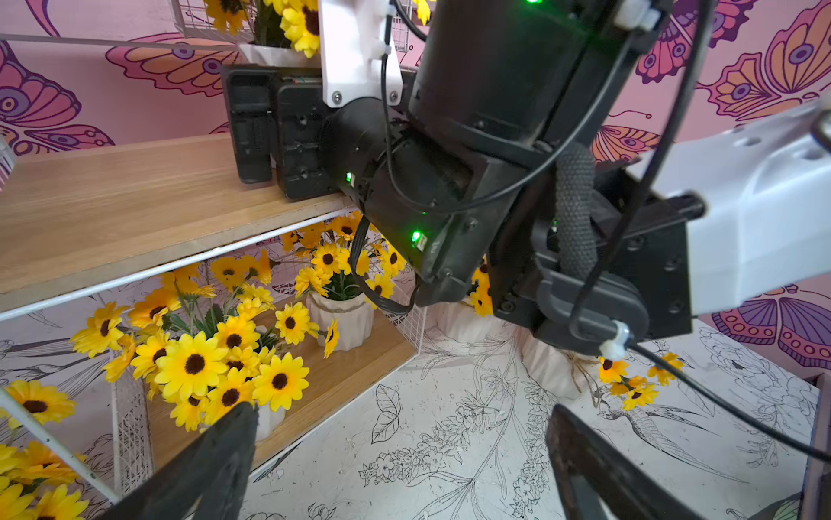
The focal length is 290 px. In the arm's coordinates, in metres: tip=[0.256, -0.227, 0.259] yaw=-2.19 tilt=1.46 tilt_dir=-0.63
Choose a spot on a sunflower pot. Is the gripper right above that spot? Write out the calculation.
Sunflower pot: pixel (353, 313)
Spot straight below the gripper: below the image
Error right in the image ≈ -0.044 m
Error up in the image ≈ 0.210 m
Image right, in the arm's axes = (cos(yaw), sin(yaw)) = (cos(-2.19), sin(-2.19)) = (-0.580, -0.814)
Image up, in the arm's axes = (-sin(yaw), cos(yaw)) = (0.814, -0.580)
Move = error right · image right + error up · image up = -0.044 · (-0.580, -0.814) + 0.210 · (0.814, -0.580) = (0.196, -0.086) m
Target = tip + move = (0.256, -0.227) + (0.196, -0.086) = (0.452, -0.313) m
Distance to move = √(0.196² + (-0.086)²) = 0.214 m
Lined up (within 0.02 m)? 0.214 ≥ 0.02, so no
